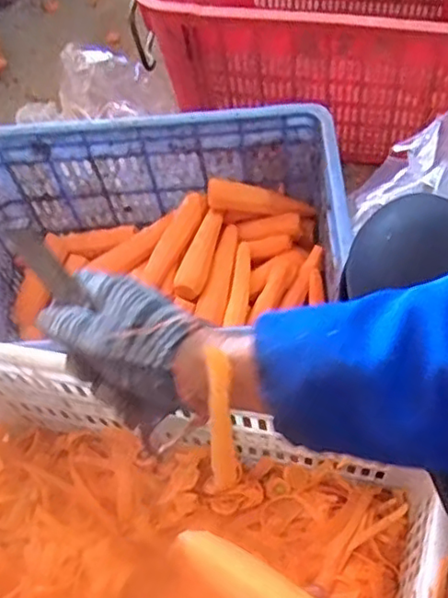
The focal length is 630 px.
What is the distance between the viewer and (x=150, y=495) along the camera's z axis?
0.778m

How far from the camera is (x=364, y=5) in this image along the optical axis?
1.439m

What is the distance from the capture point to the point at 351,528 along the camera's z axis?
2.335 feet

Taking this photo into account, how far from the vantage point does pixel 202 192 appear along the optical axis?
103.4cm

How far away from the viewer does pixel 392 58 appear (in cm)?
102.7

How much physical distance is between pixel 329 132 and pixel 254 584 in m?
0.697

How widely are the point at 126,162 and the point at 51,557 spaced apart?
22.65 inches

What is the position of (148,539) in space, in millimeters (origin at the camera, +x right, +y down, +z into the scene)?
(-95, 301, 754)

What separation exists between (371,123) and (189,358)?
33.91 inches

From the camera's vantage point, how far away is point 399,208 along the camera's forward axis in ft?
1.735

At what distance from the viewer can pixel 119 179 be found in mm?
1035

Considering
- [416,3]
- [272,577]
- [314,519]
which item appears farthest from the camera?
[416,3]

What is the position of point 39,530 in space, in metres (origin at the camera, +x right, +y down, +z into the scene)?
(-0.226, 0.285, 0.754)

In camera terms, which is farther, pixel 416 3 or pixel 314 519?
pixel 416 3

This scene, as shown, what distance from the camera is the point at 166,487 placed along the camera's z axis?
77.4cm

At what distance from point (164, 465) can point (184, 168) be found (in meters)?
0.457

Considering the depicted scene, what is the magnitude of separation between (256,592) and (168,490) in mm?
427

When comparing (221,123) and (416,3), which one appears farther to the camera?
(416,3)

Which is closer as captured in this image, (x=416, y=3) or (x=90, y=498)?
(x=90, y=498)

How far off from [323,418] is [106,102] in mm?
989

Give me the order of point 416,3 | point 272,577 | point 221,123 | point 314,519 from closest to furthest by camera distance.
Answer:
point 272,577, point 314,519, point 221,123, point 416,3

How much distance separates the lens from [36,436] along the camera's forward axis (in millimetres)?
895

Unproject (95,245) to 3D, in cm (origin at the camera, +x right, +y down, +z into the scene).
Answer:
(-20.2, -7.6, 107.5)
